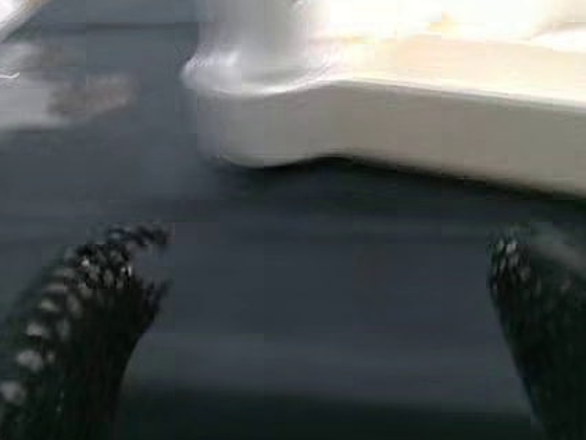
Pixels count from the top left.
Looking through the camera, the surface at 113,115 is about 31.4 cm away.
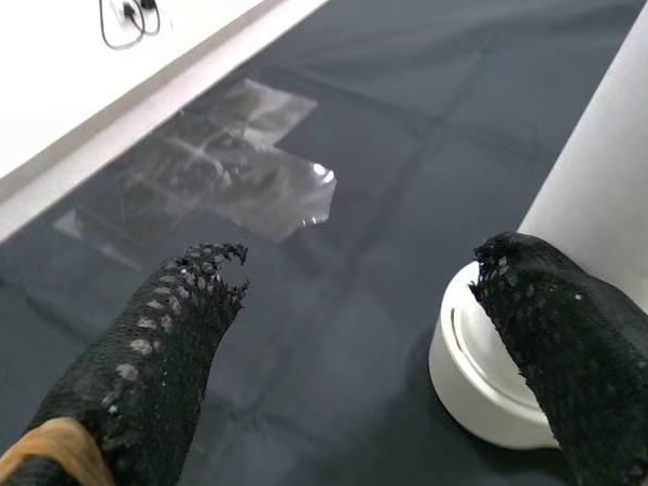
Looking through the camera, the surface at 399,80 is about 36.6 cm away.
